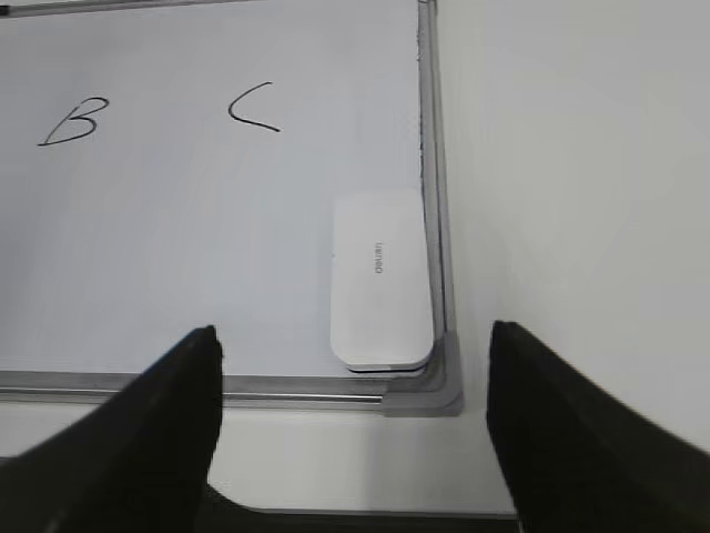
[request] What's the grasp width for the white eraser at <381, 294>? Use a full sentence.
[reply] The span of the white eraser at <381, 294> from edge to edge is 6 centimetres.
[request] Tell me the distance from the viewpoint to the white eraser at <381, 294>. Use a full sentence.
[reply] Seen from the camera, the white eraser at <381, 294> lies at a depth of 34 centimetres.
